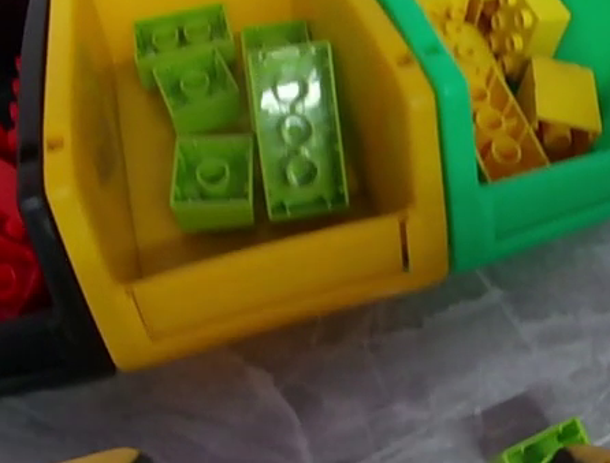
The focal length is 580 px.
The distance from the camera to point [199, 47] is 24.9 cm.
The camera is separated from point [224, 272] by 18.1 cm.
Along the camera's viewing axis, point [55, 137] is 16.5 cm out.
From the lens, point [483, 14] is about 27.0 cm away.
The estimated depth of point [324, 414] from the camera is 20.4 cm.
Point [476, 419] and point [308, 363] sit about 6.7 cm from each other.
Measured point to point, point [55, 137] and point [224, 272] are 6.9 cm apart.
